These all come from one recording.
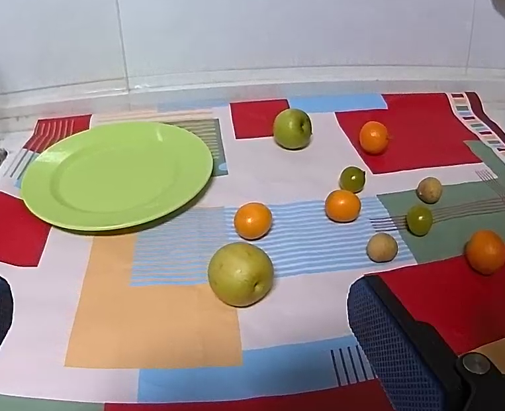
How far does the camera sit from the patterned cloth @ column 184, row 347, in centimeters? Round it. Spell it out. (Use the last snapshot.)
Twenty-eight centimetres
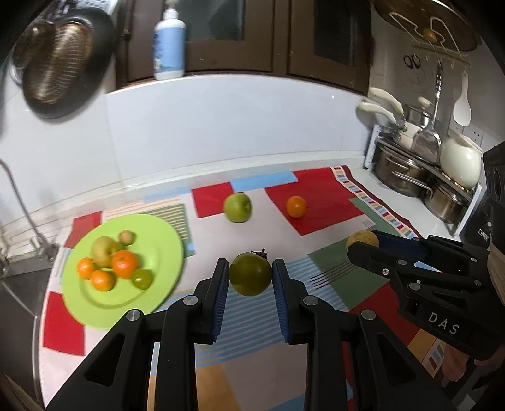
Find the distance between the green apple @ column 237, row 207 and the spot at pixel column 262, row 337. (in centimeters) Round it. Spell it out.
Twenty centimetres
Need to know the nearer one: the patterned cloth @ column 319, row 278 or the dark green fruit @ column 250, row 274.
The dark green fruit
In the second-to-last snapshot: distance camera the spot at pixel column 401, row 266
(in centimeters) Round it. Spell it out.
Thirty-five centimetres
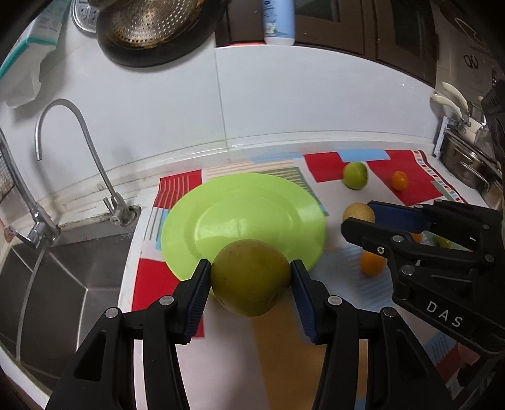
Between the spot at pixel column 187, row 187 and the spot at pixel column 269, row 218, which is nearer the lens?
The spot at pixel column 269, row 218
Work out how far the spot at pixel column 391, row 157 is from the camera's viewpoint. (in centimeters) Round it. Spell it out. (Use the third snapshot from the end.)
Fifty centimetres
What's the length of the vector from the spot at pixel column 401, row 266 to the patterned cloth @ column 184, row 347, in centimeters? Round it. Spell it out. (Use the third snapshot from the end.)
Twenty centimetres
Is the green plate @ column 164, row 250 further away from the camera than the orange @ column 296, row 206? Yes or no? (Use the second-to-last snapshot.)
No
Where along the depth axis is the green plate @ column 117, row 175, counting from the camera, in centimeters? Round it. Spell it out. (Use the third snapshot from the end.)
Forty-five centimetres
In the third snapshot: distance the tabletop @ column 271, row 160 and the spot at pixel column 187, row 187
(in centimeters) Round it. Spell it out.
Seventeen centimetres
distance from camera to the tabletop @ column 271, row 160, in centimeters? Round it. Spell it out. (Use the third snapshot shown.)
Thirty-seven centimetres
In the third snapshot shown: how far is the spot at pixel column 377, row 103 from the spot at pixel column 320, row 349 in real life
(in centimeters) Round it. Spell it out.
Fifty-one centimetres
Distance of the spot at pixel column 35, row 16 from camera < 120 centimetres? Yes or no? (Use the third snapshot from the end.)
Yes
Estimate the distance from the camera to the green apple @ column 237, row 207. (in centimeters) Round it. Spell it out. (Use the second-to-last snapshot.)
Thirty-two centimetres
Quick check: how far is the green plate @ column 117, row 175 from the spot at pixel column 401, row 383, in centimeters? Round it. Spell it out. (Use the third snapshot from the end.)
Forty-two centimetres
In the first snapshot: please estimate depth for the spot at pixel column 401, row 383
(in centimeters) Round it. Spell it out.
Nine centimetres
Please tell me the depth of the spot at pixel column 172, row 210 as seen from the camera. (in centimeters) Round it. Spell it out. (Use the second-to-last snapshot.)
Thirty-five centimetres
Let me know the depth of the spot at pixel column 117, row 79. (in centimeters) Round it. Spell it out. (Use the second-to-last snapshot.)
Twenty-six centimetres
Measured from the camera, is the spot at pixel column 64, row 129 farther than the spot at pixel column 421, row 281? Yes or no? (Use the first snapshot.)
Yes
